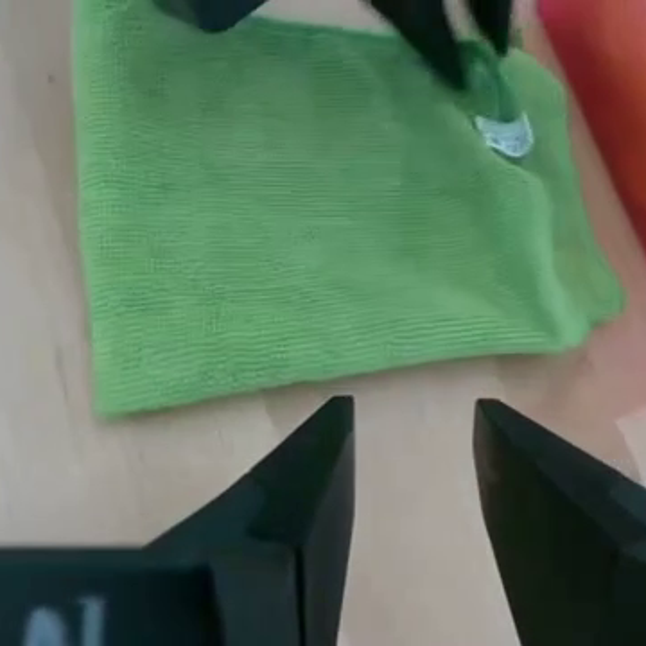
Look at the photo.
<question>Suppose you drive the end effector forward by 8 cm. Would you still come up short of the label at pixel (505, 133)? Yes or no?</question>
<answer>yes</answer>
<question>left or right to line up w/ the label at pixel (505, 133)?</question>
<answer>right</answer>
